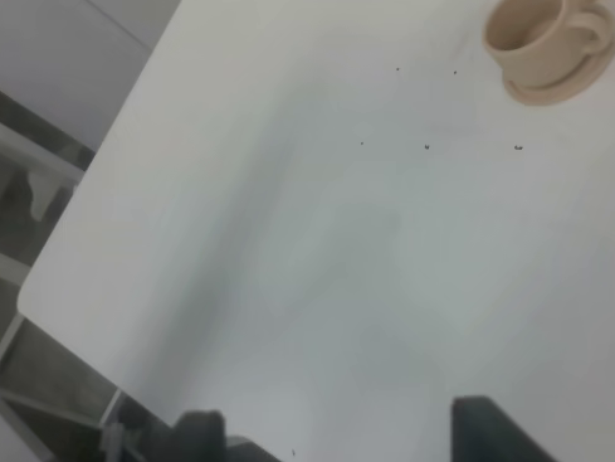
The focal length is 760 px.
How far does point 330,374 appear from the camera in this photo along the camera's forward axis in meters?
0.506

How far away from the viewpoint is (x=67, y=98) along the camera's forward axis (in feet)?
7.142

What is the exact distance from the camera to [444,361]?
44.8 cm

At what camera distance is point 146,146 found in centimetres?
88.0

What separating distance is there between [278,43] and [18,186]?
105.61 inches

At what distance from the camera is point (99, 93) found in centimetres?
212.4

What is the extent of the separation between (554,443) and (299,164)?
0.341 meters

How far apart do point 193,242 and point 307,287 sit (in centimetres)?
18.2

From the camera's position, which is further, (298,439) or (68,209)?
(68,209)

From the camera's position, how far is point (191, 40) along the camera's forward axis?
941mm

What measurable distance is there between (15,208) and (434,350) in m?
2.981

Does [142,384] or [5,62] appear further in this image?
[5,62]

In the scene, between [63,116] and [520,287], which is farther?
[63,116]

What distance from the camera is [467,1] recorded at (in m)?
0.601

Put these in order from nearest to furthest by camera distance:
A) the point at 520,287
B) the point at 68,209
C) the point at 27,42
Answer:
the point at 520,287
the point at 68,209
the point at 27,42

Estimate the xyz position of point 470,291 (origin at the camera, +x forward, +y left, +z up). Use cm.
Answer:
(46.0, -9.9, -3.7)

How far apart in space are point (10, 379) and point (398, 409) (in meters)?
2.532

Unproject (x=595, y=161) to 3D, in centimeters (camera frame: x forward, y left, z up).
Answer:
(44.5, -16.7, 4.0)

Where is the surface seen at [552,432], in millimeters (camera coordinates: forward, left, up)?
(383, -123, -101)

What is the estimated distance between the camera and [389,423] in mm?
453

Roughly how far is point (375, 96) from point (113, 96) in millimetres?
1636

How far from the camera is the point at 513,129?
50.1 centimetres

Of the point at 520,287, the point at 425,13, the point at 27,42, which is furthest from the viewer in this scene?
the point at 27,42
